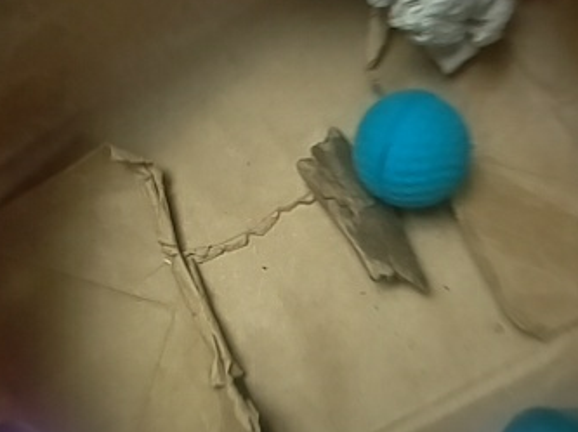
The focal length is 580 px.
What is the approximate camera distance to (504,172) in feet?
0.725

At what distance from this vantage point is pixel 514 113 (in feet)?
0.737

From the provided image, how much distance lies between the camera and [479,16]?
201 millimetres

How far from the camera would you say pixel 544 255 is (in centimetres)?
21.0

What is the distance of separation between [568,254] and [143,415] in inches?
6.73

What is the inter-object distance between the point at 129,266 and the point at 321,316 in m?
0.080

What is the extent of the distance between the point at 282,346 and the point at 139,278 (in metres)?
0.063

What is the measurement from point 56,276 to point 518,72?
0.201 metres

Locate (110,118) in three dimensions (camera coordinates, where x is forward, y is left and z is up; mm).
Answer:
(237, 74, 41)

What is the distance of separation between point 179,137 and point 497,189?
12.7cm

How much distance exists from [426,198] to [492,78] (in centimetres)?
6.6

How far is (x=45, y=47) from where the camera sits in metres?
0.207

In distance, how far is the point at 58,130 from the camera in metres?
0.233

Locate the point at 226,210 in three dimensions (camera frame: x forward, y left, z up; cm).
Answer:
(23.1, 2.5, 0.2)

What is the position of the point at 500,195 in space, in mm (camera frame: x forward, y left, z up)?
(219, -80, 8)

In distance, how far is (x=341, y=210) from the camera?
8.28 inches

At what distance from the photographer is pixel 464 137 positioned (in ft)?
0.629

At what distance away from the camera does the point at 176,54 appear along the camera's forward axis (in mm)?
235
